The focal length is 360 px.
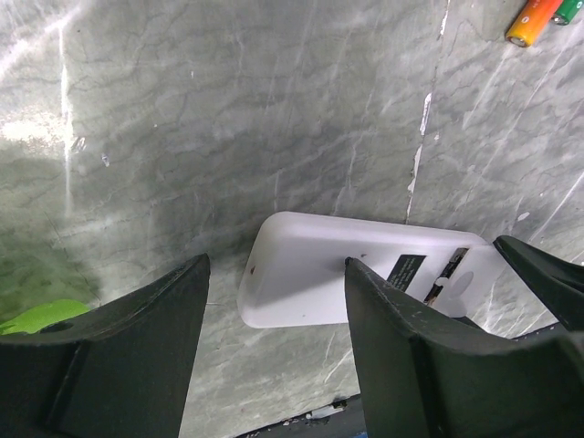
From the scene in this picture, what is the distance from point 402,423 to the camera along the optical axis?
7.6 cm

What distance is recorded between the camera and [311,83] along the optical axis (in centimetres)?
12.6

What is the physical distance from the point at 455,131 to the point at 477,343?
4.68 inches

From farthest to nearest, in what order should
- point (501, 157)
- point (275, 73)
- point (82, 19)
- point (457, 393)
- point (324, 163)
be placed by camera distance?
point (501, 157), point (324, 163), point (275, 73), point (82, 19), point (457, 393)

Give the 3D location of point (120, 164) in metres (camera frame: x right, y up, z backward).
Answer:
(-0.057, 0.019, -0.120)

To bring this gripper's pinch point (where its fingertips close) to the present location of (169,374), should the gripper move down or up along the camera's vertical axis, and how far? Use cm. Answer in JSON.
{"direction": "down", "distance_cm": 2.6}

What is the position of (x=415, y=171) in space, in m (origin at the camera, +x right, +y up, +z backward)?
(0.057, 0.023, -0.164)

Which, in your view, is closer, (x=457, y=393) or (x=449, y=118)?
(x=457, y=393)

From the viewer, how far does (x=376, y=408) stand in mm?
96

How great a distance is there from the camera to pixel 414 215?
0.589 feet

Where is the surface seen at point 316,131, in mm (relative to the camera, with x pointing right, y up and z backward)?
(10, 34, -137)

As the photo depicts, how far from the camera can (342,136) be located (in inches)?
5.58

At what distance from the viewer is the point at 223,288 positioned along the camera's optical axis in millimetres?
164

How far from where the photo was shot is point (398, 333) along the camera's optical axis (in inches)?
3.09

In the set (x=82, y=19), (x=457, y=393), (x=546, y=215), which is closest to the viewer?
(x=457, y=393)

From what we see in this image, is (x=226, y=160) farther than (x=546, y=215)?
No

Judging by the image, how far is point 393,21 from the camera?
0.124 metres

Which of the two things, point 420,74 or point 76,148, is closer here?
point 76,148

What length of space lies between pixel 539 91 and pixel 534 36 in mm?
38

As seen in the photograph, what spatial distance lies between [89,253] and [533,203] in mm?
231

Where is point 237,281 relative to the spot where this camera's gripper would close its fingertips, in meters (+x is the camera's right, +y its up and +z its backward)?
(-0.018, -0.010, -0.015)

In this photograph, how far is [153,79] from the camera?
109 millimetres

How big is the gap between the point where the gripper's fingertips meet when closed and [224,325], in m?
0.051

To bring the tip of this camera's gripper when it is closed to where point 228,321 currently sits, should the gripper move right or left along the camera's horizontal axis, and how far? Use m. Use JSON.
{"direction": "left", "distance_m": 0.025}

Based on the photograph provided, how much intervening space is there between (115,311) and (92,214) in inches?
2.11

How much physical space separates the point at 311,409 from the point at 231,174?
0.633ft

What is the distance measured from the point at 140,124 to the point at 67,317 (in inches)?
2.80
